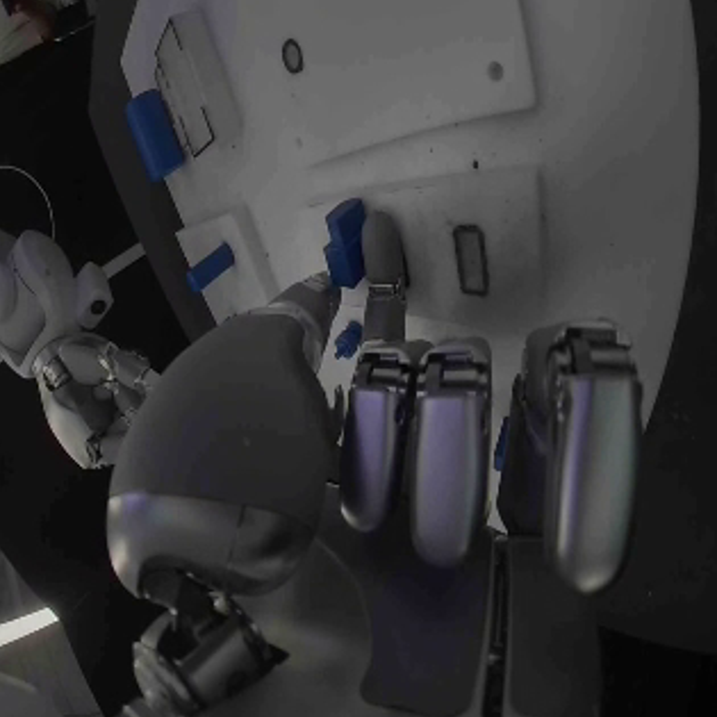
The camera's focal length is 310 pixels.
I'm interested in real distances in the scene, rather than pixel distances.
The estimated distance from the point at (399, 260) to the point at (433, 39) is 3 inches.
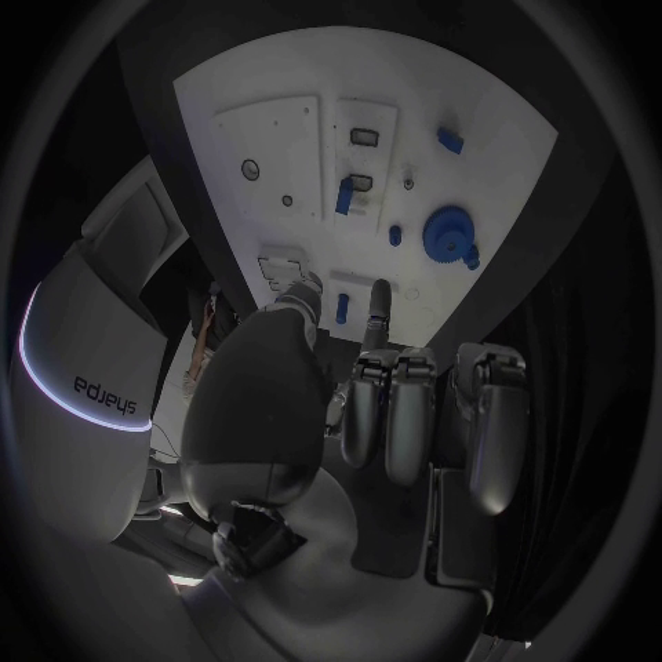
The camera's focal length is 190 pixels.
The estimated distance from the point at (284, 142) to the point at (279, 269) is 6 inches.
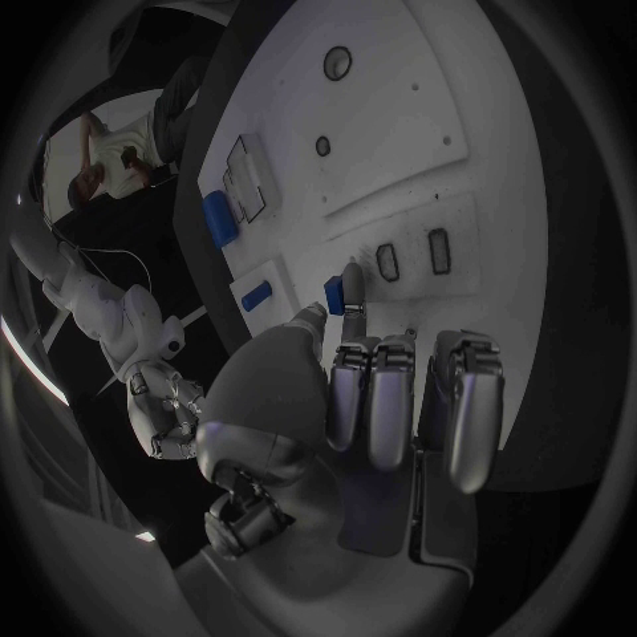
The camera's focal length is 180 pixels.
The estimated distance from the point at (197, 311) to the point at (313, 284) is 39 inches.
